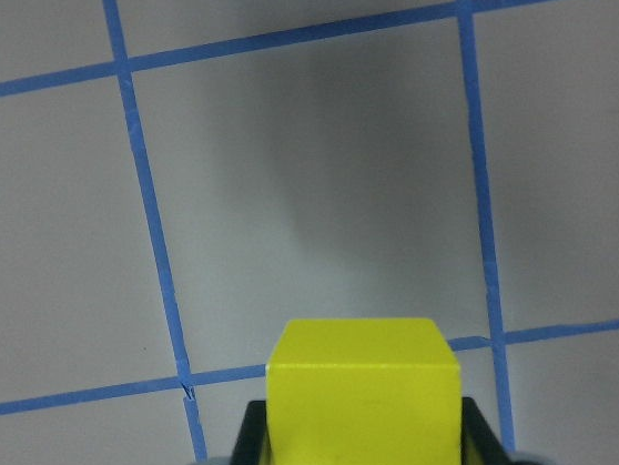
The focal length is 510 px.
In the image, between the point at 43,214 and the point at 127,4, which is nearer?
the point at 127,4

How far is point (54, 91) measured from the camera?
0.358 m

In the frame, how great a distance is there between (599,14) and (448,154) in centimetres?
13.2

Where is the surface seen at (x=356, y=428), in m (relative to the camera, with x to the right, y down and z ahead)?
(0.012, 0.051, 0.133)

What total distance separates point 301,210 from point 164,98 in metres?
0.121

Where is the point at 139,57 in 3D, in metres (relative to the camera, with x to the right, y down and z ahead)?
(-0.115, -0.119, 0.353)

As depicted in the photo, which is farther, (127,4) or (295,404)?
(127,4)

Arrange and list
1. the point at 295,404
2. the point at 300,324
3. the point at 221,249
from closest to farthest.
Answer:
the point at 295,404, the point at 300,324, the point at 221,249

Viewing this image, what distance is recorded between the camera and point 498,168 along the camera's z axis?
35.3 cm

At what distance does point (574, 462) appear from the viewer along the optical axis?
380 mm

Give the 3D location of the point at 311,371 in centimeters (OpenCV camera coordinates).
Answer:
(0.0, 3.6, 13.4)

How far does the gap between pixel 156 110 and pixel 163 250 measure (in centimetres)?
9.8

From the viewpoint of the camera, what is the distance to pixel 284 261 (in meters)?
0.368

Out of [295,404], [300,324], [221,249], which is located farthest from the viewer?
[221,249]

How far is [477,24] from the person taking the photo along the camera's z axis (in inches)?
13.41

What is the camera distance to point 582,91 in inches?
13.52

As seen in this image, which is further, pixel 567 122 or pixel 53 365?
pixel 53 365

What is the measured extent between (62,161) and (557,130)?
34.2cm

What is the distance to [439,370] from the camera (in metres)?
0.131

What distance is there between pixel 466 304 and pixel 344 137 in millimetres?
148

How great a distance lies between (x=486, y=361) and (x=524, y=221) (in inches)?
4.14

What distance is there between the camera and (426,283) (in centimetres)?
36.6

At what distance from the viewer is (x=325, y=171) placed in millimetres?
359
